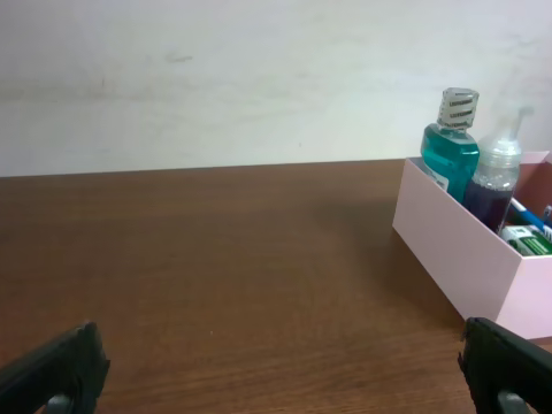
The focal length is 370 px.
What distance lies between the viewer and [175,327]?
0.319m

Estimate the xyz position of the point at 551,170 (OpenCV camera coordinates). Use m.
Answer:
(0.337, -0.044, 0.443)

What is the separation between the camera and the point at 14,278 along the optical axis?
14.74 inches

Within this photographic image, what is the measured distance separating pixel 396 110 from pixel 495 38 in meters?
0.191

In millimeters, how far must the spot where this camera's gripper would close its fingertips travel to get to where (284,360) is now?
212

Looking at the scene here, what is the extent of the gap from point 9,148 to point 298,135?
44.3cm

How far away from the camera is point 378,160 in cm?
64.4

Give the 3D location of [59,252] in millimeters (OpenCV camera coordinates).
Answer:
(-236, 50, 413)

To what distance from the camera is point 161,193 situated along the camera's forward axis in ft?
1.756

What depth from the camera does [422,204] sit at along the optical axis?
1.280 ft

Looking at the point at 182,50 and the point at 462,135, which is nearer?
the point at 462,135

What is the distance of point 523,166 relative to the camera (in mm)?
440

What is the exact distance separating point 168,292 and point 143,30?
0.373 m

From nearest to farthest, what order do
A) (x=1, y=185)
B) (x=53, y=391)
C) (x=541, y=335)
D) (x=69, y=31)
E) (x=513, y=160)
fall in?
(x=53, y=391) < (x=541, y=335) < (x=513, y=160) < (x=69, y=31) < (x=1, y=185)

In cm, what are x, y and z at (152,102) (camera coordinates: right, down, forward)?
(-18.5, -15.6, 56.6)

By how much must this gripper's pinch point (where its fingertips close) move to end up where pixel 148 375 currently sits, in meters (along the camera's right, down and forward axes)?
(-0.096, 0.091, 0.183)

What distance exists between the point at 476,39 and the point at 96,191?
2.075 feet

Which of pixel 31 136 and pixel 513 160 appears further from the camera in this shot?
pixel 31 136

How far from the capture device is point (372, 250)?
414 millimetres

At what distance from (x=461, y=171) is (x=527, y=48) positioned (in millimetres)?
411

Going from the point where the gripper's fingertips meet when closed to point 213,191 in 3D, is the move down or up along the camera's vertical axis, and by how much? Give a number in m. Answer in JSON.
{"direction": "up", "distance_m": 0.056}

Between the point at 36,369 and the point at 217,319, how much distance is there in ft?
0.866

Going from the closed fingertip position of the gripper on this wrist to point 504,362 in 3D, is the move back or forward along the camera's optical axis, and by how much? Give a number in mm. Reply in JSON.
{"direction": "back", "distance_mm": 19}

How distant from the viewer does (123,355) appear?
0.294 m

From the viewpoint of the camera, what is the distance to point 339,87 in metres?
0.593

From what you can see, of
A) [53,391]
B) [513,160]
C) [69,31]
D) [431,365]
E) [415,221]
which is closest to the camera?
[53,391]

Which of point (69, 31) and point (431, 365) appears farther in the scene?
point (69, 31)
